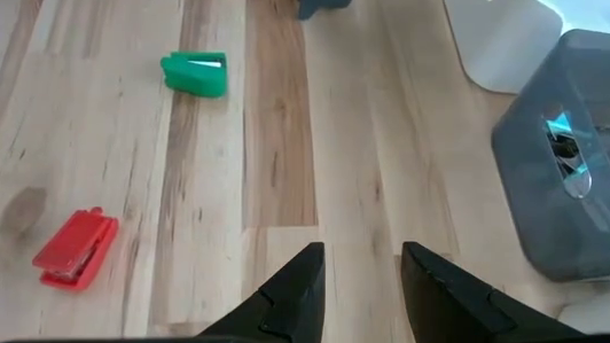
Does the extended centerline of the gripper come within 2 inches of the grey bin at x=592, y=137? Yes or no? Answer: no
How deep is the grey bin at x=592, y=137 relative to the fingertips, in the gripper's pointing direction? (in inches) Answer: 3.5 inches
